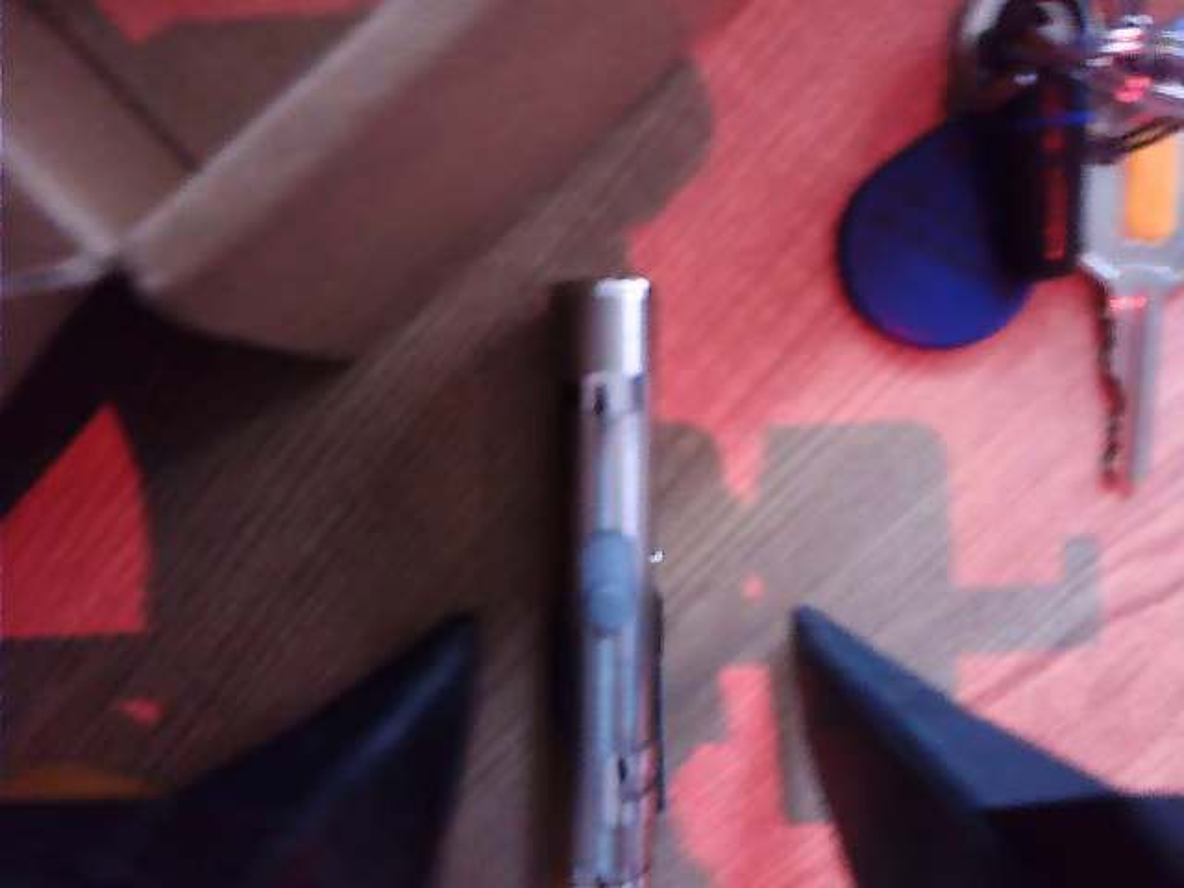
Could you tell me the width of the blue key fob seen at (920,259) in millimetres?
Roughly 24 mm.
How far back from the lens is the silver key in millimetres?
Roughly 134 mm.
